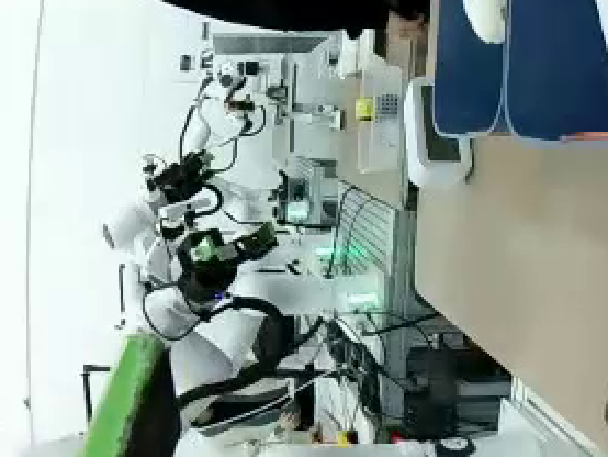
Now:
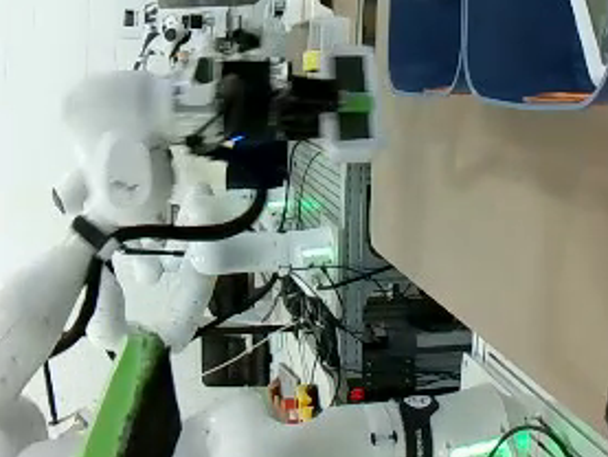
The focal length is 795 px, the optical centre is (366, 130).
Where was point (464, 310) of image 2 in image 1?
[501, 351]
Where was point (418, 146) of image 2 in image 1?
[461, 193]
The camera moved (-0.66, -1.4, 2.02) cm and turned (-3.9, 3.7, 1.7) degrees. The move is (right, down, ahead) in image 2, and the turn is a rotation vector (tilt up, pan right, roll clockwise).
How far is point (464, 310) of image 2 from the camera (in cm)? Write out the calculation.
Match in image 1: (501, 351)
Lens distortion: too large to triangulate
Depth by eye ≈ 80.4 cm
